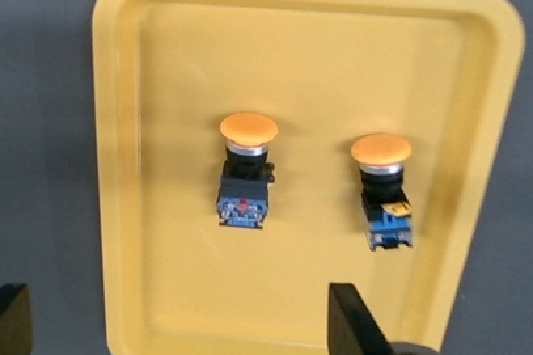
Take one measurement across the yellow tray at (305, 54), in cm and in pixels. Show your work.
Real span ≈ 26.6 cm
Edge pixels: (98, 173), (482, 197)
Span in pixels = √((482 - 98)² + (197 - 173)²) = 385 px
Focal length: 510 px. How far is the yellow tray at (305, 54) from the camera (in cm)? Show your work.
Depth = focal length × real span / span in pixels = 510 × 26.6 / 385 = 35.2 cm
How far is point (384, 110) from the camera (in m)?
0.35
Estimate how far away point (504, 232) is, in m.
0.38
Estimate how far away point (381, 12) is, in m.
0.33
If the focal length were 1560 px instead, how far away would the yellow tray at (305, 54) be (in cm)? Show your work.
Depth = focal length × real span / span in pixels = 1560 × 26.6 / 385 = 107.8 cm
